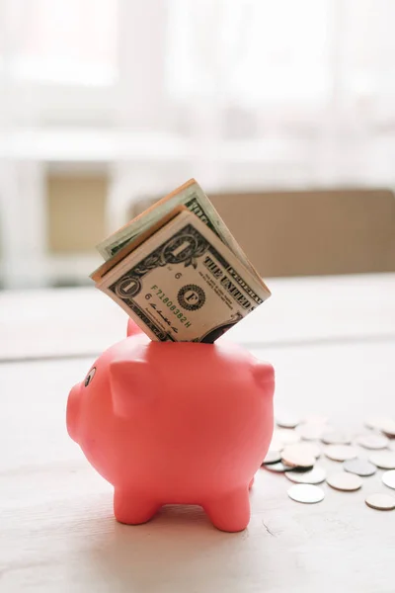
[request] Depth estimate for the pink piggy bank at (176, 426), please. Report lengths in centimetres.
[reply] 63.2 cm
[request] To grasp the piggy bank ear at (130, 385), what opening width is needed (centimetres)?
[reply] 2.5 cm
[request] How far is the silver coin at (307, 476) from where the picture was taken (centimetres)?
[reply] 72.5 cm
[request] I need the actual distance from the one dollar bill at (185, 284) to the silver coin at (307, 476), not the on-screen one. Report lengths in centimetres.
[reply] 16.4 cm
